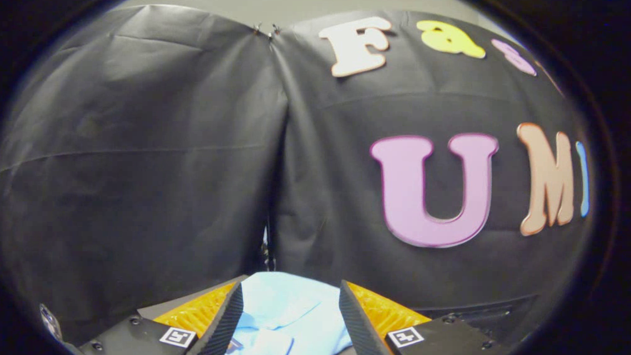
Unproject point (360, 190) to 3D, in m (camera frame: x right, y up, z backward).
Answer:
(0.104, -0.034, -0.468)

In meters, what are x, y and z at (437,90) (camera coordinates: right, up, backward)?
(0.285, 0.243, -0.373)

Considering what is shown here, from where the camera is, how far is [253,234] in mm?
514

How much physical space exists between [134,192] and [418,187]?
0.581 m

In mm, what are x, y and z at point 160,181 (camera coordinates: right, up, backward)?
(-308, 3, -326)

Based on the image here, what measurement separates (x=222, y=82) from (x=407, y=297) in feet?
2.576

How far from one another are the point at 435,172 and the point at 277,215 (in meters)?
0.439

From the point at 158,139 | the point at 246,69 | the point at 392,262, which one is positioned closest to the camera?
the point at 158,139

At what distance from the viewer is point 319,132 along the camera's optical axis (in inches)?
20.44

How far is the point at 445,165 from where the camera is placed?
37.8 cm

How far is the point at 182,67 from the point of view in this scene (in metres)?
0.346

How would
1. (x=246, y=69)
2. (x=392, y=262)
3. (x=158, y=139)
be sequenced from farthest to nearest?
(x=246, y=69) → (x=392, y=262) → (x=158, y=139)

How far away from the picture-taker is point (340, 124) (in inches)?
19.41

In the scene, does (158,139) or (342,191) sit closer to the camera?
(158,139)

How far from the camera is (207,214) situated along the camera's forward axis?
408 millimetres

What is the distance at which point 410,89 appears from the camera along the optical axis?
40.3cm

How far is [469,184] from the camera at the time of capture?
1.147 ft

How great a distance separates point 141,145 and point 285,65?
48.9 centimetres

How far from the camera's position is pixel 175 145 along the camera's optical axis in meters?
0.354

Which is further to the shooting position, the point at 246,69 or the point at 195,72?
the point at 246,69

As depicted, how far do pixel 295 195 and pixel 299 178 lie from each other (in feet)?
0.182

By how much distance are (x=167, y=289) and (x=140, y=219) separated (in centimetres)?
19.7
